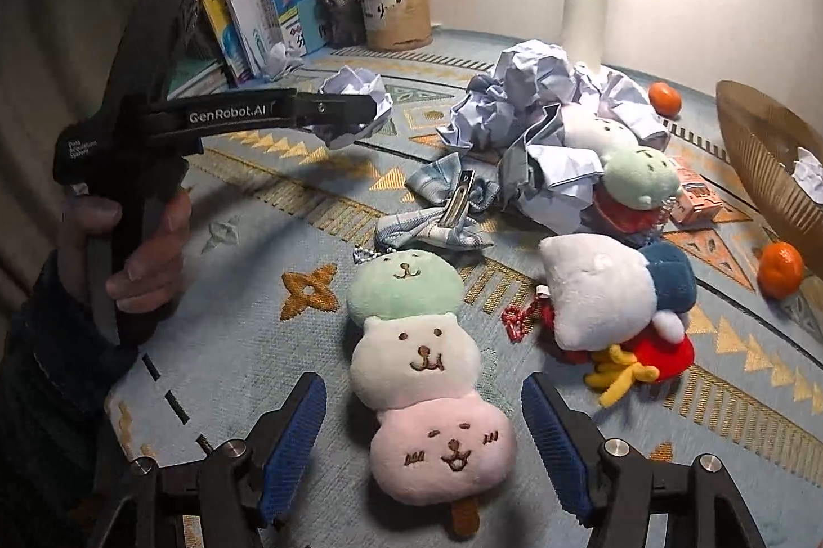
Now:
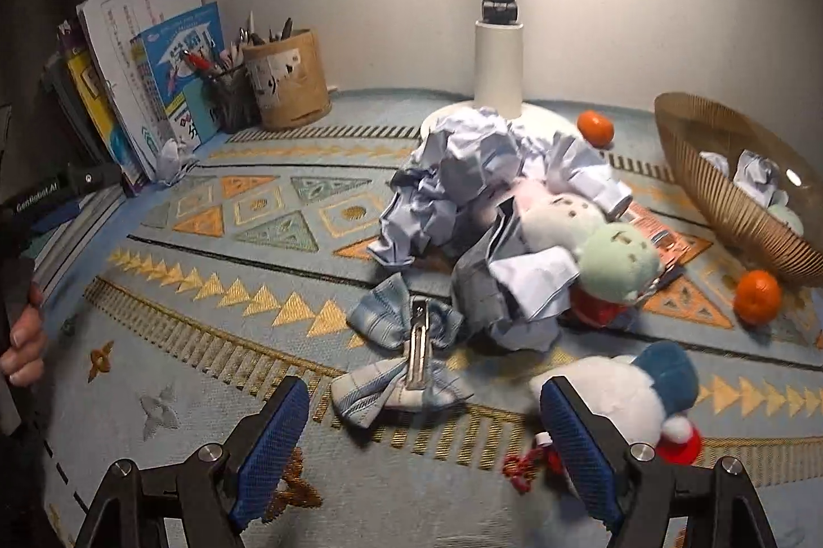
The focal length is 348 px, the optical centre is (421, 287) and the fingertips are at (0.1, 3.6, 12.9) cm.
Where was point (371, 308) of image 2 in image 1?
[427, 173]
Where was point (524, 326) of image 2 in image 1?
[546, 198]
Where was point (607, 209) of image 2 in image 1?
[640, 135]
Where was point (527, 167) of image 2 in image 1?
[583, 99]
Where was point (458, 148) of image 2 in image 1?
[521, 62]
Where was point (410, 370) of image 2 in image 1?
[445, 215]
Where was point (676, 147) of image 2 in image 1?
[734, 127]
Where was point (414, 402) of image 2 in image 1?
[440, 236]
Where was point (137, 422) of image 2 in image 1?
[200, 241]
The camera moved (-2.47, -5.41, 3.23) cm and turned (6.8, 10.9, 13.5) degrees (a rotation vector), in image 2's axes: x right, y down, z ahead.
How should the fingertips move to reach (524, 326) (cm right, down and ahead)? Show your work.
Match in image 1: (546, 198)
Lens distortion: too large to triangulate
Estimated depth ≈ 15.4 cm
Right of the camera = (x - centre x) × depth / focal length = (524 - 421) × 15.4 / 348 = 4.6 cm
Down from the camera = (y - centre y) × depth / focal length = (326 - 287) × 15.4 / 348 = 1.7 cm
From the fingertips = (right, down, depth) - fingertips = (4.6, 1.7, 15.4) - (0.1, 3.6, 12.9) = (4.5, -1.9, 2.5) cm
Is that point where the fingertips would close? no
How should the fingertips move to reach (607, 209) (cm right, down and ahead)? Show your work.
Match in image 1: (640, 135)
Lens distortion: too large to triangulate
Estimated depth ≈ 16.9 cm
Right of the camera ≈ 10.3 cm
Down from the camera ≈ -4.3 cm
From the fingertips = (right, down, depth) - fingertips = (10.3, -4.3, 16.9) - (0.1, 3.6, 12.9) = (10.2, -7.9, 4.0) cm
Is that point where the fingertips would close? no
